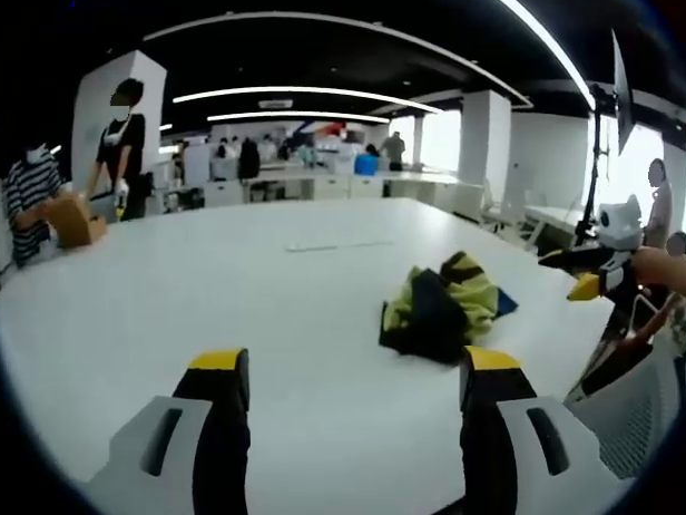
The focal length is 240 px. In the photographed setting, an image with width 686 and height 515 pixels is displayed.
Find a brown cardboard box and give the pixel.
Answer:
(72, 220)

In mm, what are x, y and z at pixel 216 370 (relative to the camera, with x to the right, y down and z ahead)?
(-51, 46, 78)

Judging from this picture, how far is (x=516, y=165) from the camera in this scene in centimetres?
343.3

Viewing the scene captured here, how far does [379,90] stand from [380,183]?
3276 millimetres

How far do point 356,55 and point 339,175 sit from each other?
7.402 ft

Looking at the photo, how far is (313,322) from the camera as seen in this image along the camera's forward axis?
0.348 metres

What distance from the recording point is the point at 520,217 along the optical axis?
8.536 feet

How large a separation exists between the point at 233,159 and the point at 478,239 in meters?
2.322

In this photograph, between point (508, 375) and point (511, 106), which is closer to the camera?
point (508, 375)

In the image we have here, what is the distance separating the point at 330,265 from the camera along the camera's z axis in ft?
1.697

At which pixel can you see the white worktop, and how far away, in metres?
(208, 290), 0.406 metres

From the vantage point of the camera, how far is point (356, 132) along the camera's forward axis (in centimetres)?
552.7

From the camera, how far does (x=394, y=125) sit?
558.1cm

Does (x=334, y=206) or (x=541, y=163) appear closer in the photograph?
(x=334, y=206)

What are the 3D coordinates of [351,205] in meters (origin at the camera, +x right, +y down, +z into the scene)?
(0.038, -0.237, 1.064)

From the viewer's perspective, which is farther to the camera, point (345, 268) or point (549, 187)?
point (549, 187)

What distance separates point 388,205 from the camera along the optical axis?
1087 mm

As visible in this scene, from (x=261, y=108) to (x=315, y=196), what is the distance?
4.378m

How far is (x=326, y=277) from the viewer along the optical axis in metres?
0.474
